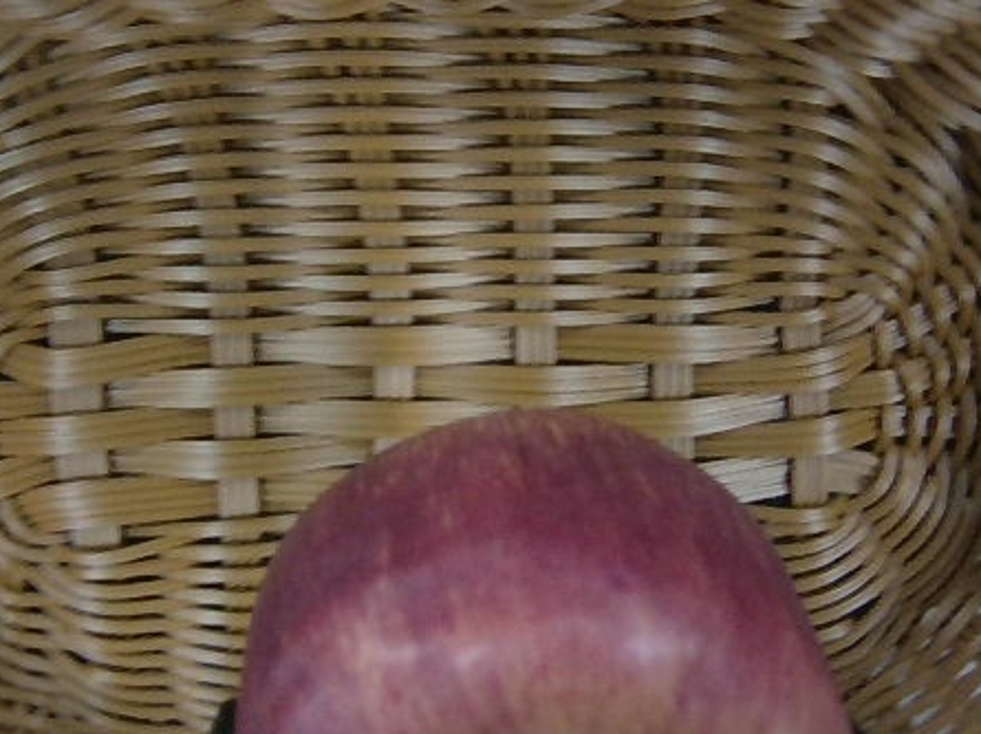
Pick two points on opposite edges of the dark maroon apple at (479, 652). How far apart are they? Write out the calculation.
Physical span ≈ 6.6 cm
Opposite edges: (248, 652), (821, 652)
Span in the image = 821 − 248 = 573 px
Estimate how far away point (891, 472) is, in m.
0.243
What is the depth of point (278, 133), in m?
0.214
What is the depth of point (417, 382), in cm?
22.8
